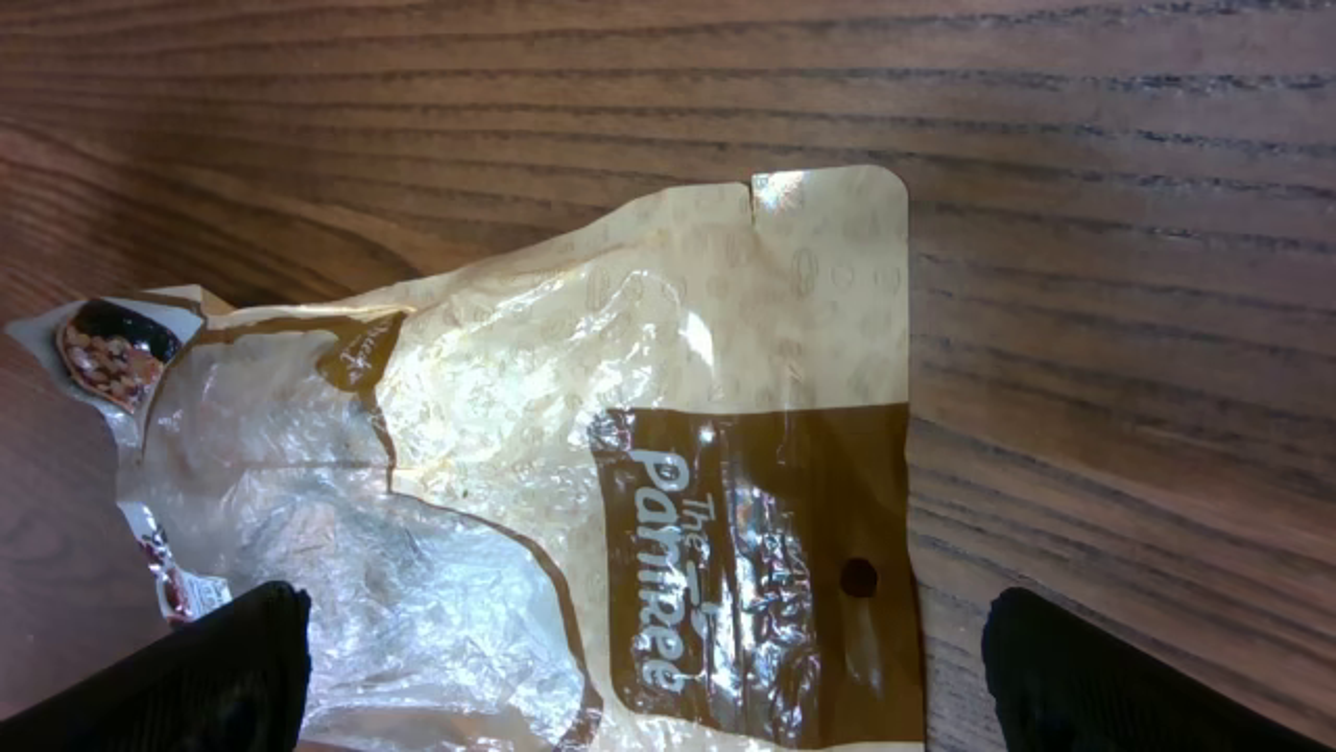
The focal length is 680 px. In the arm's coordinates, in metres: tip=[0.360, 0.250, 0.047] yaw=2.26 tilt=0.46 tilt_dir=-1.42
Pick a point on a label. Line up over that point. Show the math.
Label: pixel (762, 606)
Spot straight below the gripper: (745, 514)
Offset right in the image ≈ 0.004 m
Offset up in the image ≈ -0.019 m
Image right, in the arm's axes = (cos(yaw), sin(yaw)) = (cos(2.26), sin(2.26)) = (-0.636, 0.772)
Image up, in the arm's axes = (-sin(yaw), cos(yaw)) = (-0.772, -0.636)
Move = offset right × image right + offset up × image up = 0.004 × (-0.636, 0.772) + (-0.019) × (-0.772, -0.636) = (0.012, 0.015) m
New position = tip + move = (0.360, 0.250) + (0.012, 0.015) = (0.372, 0.265) m
Length of the move = √(0.012² + 0.015²) = 0.019 m
Lined up to begin with (within 0.02 m)? 0.019 < 0.02, so yes
